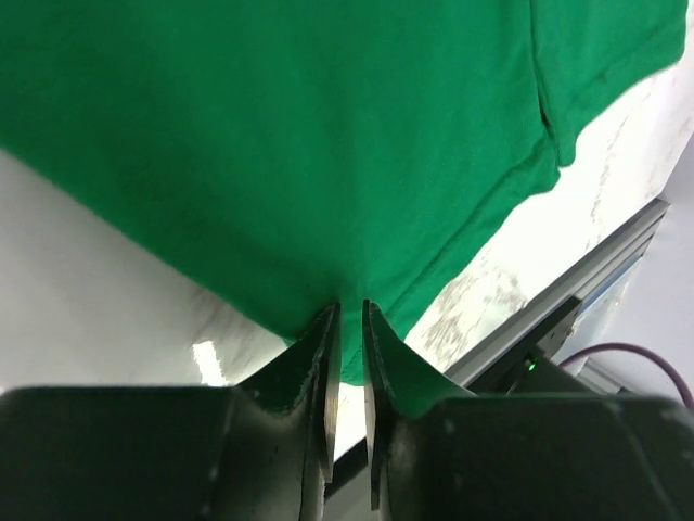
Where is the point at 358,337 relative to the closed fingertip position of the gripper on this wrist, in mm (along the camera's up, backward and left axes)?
(-10, -16, -4)

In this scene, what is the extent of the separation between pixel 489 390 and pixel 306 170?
26.8 cm

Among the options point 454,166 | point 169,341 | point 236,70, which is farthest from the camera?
point 454,166

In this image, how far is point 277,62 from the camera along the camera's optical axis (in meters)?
0.095

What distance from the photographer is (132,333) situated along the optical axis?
0.337 feet

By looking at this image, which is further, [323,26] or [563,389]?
[563,389]

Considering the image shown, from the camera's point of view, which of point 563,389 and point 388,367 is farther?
point 563,389

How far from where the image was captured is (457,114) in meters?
0.147

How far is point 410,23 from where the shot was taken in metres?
0.114

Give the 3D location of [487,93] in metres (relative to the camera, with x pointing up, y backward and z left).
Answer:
(0.061, -0.154, -0.049)

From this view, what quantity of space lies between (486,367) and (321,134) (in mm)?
242

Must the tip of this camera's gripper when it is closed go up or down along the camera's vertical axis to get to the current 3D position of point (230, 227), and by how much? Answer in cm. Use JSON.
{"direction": "up", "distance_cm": 2.7}

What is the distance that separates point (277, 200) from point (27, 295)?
58mm

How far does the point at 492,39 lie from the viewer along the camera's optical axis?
0.142 m

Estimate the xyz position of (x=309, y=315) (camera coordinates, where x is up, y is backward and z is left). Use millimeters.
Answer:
(-17, -141, 14)

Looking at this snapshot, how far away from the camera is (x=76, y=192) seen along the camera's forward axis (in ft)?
0.262

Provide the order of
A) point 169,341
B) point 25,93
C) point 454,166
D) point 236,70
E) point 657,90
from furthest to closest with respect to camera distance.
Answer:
1. point 657,90
2. point 454,166
3. point 169,341
4. point 236,70
5. point 25,93

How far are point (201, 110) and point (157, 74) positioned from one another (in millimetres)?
11

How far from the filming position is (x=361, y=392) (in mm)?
201

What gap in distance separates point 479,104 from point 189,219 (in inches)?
4.37

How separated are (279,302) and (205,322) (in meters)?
0.023

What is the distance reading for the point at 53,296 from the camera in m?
0.086

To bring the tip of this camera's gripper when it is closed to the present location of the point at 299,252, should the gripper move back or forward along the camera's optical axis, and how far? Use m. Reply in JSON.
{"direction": "back", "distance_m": 0.022}

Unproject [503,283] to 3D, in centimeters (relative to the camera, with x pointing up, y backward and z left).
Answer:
(-1.3, -25.6, -9.1)

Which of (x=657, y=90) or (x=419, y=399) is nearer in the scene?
(x=419, y=399)

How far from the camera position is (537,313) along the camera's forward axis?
0.334m

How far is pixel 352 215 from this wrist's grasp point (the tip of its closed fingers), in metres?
0.037
